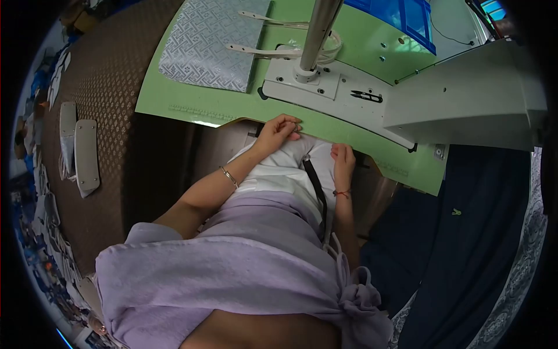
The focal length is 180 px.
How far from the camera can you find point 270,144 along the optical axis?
1.401 feet

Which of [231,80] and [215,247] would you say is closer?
[215,247]

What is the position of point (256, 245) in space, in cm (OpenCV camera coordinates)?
(-3.0, 8.0, 18.7)

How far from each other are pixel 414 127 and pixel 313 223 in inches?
18.63

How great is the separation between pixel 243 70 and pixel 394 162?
1.710 feet

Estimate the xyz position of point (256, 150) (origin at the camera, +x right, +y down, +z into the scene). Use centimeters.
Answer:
(-6.5, -5.4, 41.8)

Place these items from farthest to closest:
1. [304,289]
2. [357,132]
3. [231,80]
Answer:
[357,132]
[231,80]
[304,289]

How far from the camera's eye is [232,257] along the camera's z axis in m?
0.17

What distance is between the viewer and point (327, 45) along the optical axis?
428mm

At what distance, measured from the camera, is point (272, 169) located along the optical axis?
0.46 m

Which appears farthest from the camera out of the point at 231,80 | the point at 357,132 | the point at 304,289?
the point at 357,132

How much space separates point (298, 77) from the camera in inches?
16.37

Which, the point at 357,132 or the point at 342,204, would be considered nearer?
the point at 342,204

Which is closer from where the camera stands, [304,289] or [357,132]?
[304,289]

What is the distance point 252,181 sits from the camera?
16.20 inches

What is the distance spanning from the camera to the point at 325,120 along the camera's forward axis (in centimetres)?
47.2

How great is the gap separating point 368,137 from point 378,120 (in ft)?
0.21

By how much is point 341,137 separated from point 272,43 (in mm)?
355

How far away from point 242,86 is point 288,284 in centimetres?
44.0

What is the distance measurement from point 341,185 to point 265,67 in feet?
1.25

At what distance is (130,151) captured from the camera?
1.722 feet

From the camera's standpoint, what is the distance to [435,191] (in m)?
0.51

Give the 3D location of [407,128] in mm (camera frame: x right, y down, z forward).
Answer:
(408, -150, 475)
